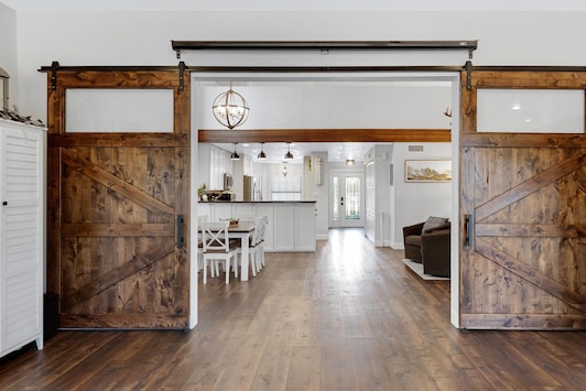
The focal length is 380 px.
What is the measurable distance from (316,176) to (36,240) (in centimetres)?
807

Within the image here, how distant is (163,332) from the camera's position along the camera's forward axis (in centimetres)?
360

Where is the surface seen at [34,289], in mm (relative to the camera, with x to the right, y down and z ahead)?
(-2052, 748, 3205)

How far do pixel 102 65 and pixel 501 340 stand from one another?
14.3 ft

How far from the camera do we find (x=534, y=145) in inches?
134

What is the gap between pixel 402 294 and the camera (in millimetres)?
4657

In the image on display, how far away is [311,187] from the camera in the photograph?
10.8m

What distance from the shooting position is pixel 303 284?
5.27 meters

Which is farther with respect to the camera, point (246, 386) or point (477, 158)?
point (477, 158)

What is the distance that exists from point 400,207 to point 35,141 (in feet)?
22.8

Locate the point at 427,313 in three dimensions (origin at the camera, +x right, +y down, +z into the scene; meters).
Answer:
(1.41, 1.23, 3.93)

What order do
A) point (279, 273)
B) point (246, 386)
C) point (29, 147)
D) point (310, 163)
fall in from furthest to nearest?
point (310, 163)
point (279, 273)
point (29, 147)
point (246, 386)

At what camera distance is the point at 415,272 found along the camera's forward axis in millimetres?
5915

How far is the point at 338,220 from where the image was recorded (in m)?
14.3

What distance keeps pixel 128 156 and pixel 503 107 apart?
3.52 metres

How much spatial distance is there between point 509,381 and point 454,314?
42.3 inches

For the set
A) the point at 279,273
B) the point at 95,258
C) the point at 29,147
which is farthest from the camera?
the point at 279,273

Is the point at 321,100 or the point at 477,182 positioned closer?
the point at 477,182

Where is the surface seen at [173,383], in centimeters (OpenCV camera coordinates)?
(-78, 124, 259)

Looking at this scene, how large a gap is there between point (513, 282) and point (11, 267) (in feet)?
13.7

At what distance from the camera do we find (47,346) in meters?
3.33

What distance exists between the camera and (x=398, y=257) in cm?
747

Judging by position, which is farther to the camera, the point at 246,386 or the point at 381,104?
the point at 381,104
